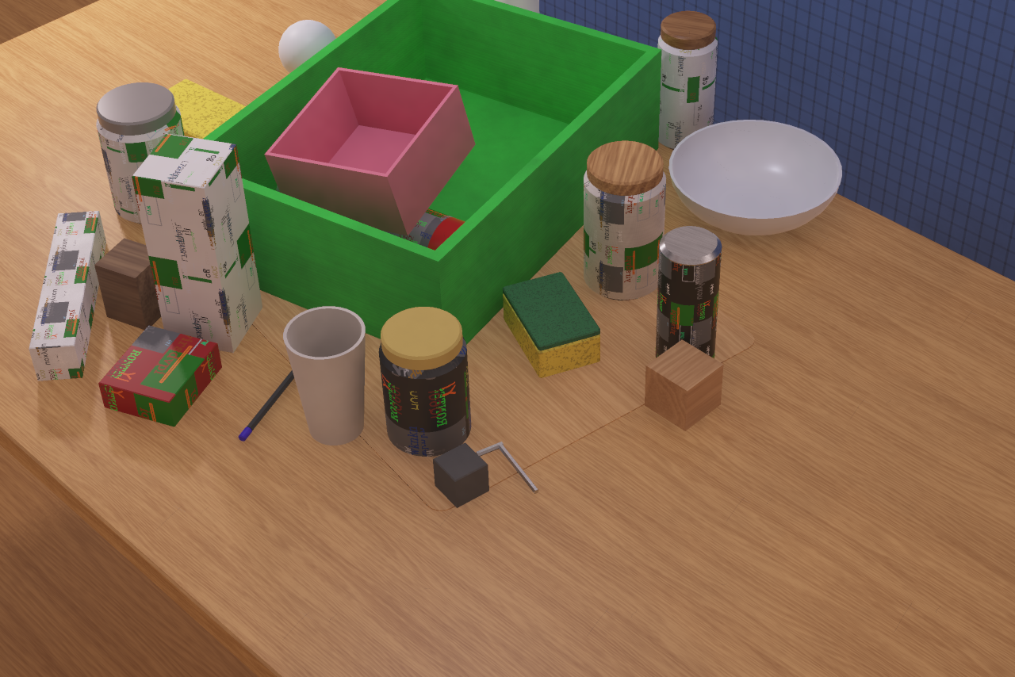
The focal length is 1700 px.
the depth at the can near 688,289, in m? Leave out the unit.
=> 1.45
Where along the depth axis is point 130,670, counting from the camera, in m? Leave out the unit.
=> 2.08
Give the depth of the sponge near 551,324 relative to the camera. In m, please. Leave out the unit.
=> 1.52
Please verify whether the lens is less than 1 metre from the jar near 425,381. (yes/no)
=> No.
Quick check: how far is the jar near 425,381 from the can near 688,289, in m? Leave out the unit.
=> 0.24
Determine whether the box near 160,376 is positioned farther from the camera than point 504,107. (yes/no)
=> No.
